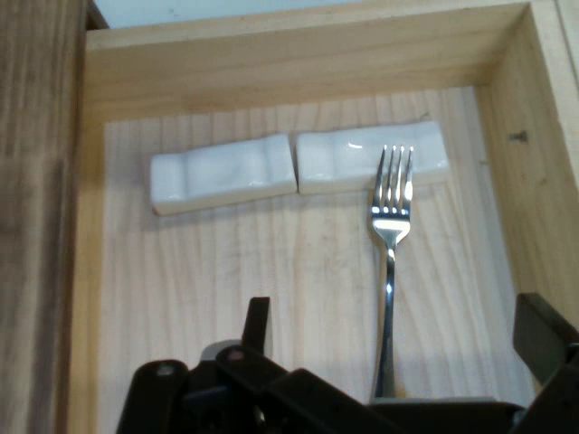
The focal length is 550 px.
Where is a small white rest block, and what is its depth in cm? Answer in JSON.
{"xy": [210, 176], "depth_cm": 39.3}
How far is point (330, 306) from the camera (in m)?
0.38
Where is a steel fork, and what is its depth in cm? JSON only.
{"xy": [391, 203], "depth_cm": 38.0}
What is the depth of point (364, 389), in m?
0.36
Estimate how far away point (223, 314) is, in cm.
38.4
